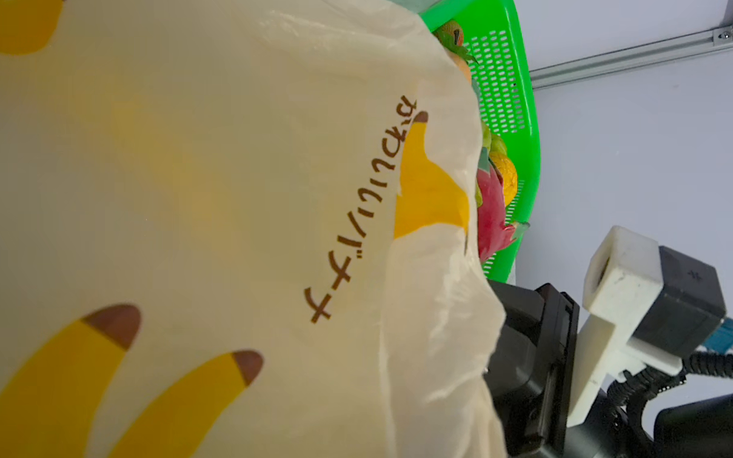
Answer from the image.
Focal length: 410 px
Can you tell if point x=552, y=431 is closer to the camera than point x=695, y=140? yes
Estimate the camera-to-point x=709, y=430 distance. ~17.7 cm
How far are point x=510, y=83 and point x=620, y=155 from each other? ~33.6 cm
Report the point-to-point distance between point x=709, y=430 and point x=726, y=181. ~62.7 cm
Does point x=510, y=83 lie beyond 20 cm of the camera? yes
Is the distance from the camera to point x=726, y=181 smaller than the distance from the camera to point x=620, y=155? yes
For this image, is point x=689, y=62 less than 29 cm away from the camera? no
